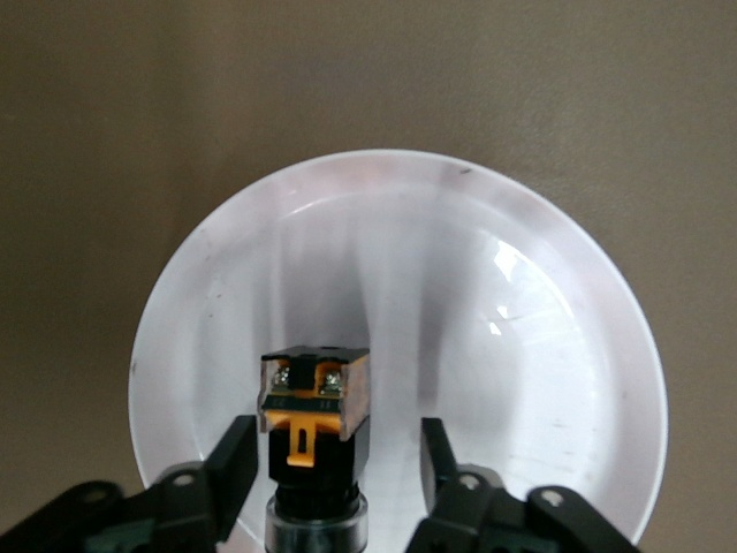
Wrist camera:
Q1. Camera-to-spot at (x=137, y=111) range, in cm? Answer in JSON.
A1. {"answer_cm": 16.8}

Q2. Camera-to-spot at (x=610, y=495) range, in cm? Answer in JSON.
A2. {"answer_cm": 15.4}

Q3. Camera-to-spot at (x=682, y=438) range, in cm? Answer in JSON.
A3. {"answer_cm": 15.9}

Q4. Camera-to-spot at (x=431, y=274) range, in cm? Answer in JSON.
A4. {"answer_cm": 16.1}

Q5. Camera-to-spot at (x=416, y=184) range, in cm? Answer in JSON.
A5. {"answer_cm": 14.9}

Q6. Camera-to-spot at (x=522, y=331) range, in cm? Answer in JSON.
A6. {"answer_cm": 15.9}

